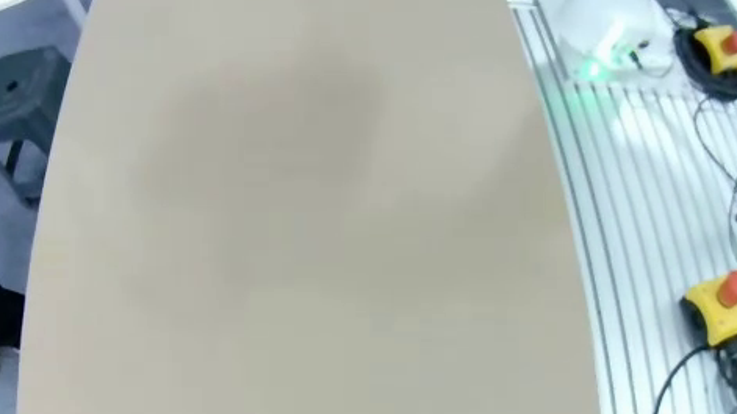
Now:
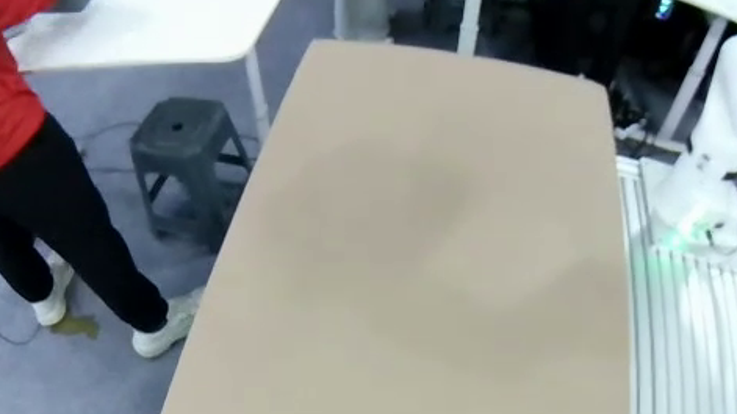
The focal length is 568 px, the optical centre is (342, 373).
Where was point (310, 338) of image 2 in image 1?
[156, 300]
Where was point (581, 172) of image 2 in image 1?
[461, 8]
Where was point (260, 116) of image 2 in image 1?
hidden
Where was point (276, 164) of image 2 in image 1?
[83, 97]
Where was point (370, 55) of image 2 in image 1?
out of view
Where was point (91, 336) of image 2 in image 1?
out of view
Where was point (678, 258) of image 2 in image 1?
[602, 89]
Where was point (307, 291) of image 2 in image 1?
[141, 241]
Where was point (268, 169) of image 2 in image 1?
[75, 105]
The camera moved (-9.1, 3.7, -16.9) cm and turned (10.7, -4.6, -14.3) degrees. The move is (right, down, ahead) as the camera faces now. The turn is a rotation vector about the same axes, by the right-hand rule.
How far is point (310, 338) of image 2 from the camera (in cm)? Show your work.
Match in image 1: (156, 300)
Lens distortion: too large to triangulate
Estimated depth ~ 74.3 cm
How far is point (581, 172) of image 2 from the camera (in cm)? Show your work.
Match in image 1: (461, 8)
Lens distortion: too large to triangulate
Estimated depth ~ 85.2 cm
